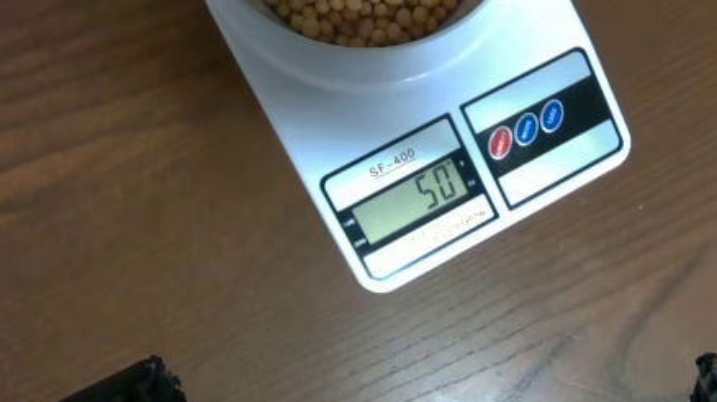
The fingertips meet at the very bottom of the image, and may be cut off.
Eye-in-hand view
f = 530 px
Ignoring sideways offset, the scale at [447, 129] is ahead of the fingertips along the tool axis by 168 mm.
